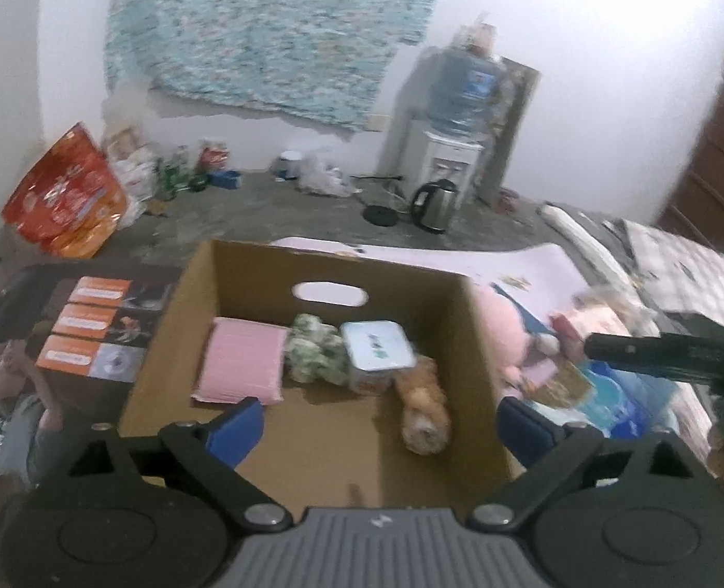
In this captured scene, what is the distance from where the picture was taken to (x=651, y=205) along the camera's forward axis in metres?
2.301

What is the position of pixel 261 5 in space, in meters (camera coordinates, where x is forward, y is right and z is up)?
(1.225, -0.425, 1.186)

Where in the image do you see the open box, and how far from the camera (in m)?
(231,269), 0.407 m

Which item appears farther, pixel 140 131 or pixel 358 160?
pixel 358 160

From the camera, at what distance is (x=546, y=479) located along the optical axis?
67mm

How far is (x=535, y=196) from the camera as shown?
2087 millimetres

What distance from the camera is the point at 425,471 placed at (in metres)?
0.353

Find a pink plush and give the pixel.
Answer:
(501, 336)

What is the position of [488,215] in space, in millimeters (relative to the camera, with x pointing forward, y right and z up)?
(1890, 647, 409)

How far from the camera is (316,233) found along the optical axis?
1.469 metres

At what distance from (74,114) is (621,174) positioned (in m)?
2.963

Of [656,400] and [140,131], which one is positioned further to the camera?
[140,131]

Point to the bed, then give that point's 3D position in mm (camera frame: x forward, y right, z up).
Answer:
(532,264), at (683, 321, 58)

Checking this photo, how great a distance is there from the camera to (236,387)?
0.357 metres

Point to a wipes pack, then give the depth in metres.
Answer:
(377, 352), 0.382 metres

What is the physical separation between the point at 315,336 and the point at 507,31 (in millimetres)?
1784

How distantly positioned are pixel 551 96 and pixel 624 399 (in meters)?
1.856

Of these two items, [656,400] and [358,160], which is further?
[358,160]

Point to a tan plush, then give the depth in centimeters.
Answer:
[423,409], 35.9 centimeters

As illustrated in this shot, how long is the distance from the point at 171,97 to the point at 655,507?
184.2cm

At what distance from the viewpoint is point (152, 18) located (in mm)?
1107

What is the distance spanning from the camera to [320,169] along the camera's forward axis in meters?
1.669
